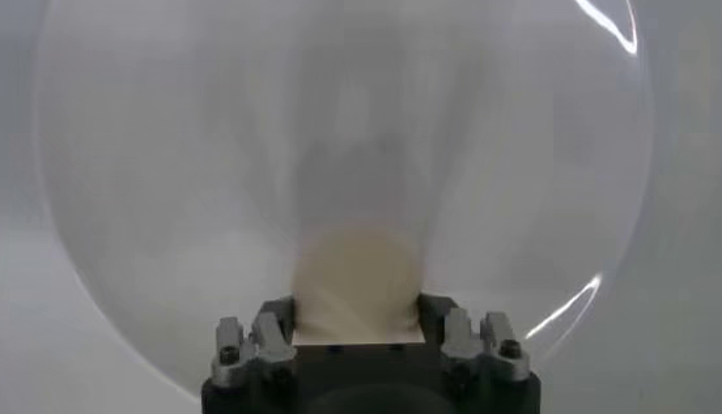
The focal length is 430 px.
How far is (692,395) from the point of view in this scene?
30.3 cm

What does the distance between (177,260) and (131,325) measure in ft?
0.14

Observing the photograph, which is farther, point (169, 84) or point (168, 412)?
point (168, 412)

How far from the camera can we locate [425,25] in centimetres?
24.1

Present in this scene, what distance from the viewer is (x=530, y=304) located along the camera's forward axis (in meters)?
0.27

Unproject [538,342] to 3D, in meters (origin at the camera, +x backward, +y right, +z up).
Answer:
(-0.269, 0.110, -0.085)

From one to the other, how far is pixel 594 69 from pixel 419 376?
205mm

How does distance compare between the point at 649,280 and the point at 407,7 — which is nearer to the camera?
the point at 407,7

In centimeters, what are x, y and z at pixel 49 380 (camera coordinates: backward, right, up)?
(-22.3, -16.9, -9.4)

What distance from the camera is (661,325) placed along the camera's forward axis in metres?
0.29

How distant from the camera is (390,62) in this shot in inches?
9.47

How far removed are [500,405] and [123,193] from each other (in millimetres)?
196

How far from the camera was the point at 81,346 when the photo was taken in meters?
0.23

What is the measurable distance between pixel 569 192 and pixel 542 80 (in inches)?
2.70

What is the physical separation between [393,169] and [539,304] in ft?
0.41

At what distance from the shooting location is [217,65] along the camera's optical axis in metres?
0.22

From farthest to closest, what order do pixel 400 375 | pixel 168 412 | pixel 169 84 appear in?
pixel 168 412 > pixel 169 84 > pixel 400 375

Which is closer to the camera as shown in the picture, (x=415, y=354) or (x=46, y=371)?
(x=415, y=354)

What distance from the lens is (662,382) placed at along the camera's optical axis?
0.975ft

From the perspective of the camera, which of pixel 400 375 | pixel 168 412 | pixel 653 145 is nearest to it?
pixel 400 375

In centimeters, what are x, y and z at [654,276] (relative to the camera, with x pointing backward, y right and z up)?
(-28.8, 19.4, -4.6)

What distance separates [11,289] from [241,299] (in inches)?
4.66

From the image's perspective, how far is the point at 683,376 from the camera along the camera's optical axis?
0.30 meters
